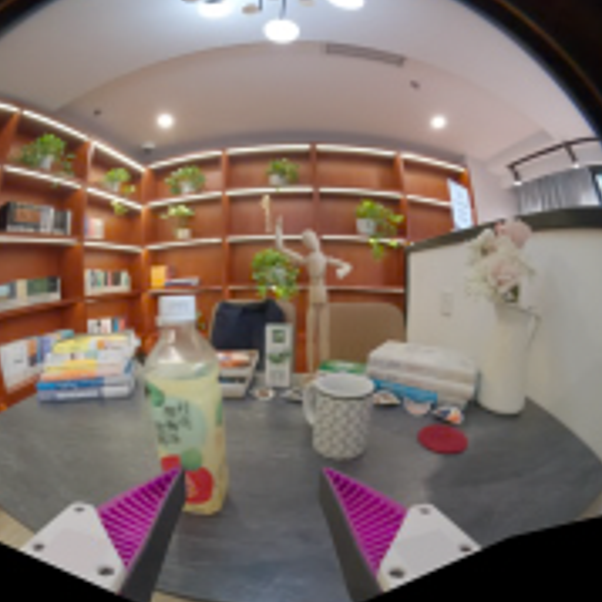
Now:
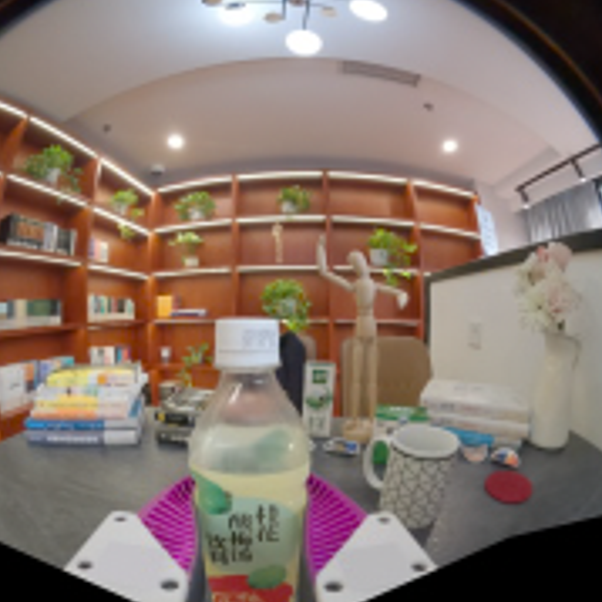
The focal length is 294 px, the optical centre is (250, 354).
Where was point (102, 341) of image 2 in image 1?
[99, 313]
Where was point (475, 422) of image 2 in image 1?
[420, 379]
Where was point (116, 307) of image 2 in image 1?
[111, 280]
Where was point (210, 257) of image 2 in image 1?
[201, 228]
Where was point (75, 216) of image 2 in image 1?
[70, 198]
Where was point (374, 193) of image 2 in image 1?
[363, 165]
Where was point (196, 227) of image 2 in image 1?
[187, 200]
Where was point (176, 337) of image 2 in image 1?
hidden
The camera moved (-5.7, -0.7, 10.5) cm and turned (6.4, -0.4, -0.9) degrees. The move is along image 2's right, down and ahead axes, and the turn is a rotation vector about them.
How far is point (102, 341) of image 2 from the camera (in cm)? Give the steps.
Match in image 1: (99, 313)
Lens distortion: too large to triangulate
Estimated depth ≈ 234.2 cm
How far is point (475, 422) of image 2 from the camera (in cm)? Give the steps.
Match in image 1: (420, 379)
Lens distortion: too large to triangulate
Estimated depth ≈ 37.6 cm
